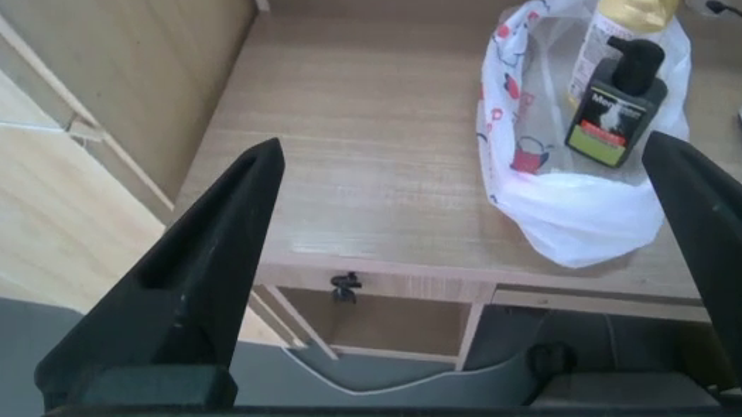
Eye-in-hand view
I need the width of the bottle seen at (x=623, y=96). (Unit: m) 0.062 metres
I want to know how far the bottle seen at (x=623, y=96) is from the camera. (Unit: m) 0.397 metres
